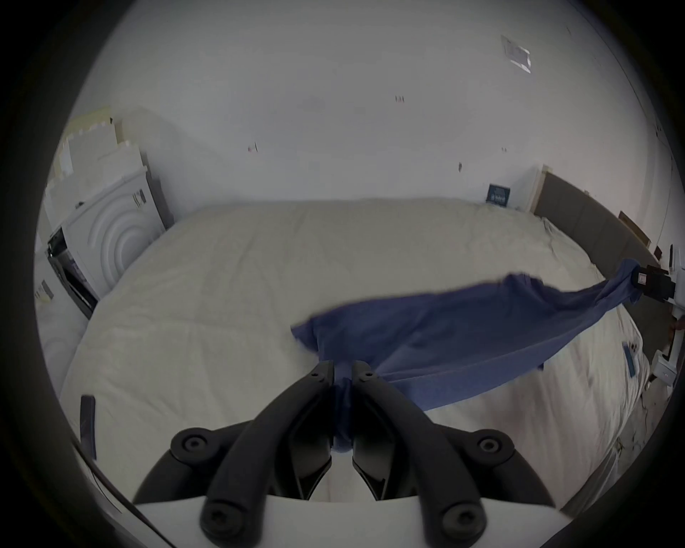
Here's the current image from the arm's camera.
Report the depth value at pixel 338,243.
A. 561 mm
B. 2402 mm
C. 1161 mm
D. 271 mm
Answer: A
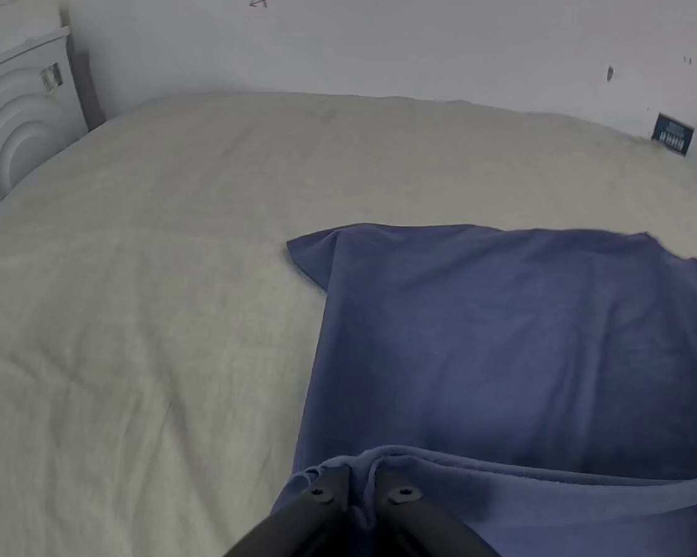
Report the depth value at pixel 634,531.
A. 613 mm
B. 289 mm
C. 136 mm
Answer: C
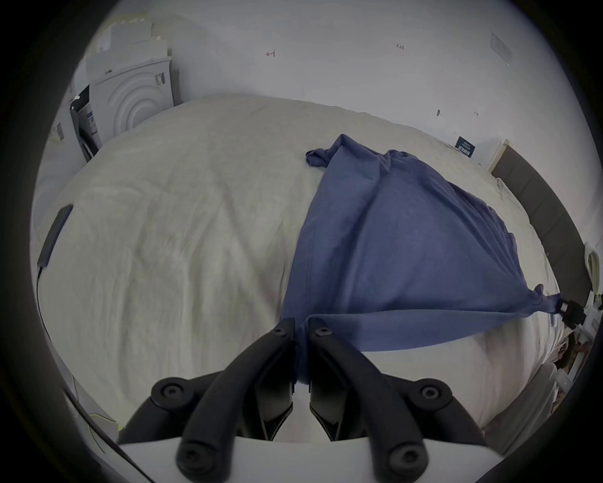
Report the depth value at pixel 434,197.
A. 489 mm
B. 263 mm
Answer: B
